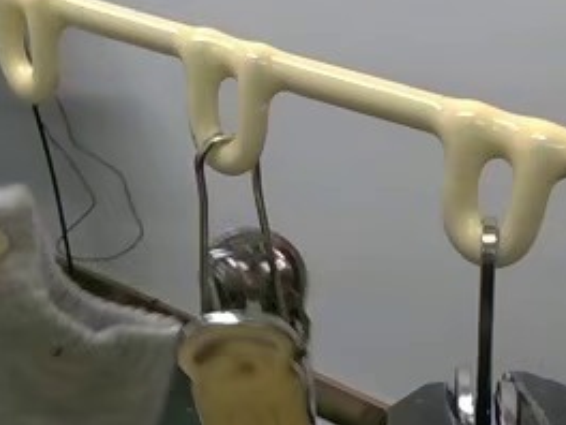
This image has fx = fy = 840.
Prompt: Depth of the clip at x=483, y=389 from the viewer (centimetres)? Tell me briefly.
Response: It's about 10.6 centimeters away.

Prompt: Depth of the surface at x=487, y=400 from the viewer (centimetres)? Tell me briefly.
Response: It's about 10.5 centimeters away.

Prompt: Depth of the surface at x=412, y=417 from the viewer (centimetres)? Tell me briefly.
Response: It's about 8.5 centimeters away.

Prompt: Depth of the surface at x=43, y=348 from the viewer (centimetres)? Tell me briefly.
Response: It's about 19.8 centimeters away.

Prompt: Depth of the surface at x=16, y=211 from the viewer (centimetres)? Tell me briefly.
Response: It's about 20.3 centimeters away.

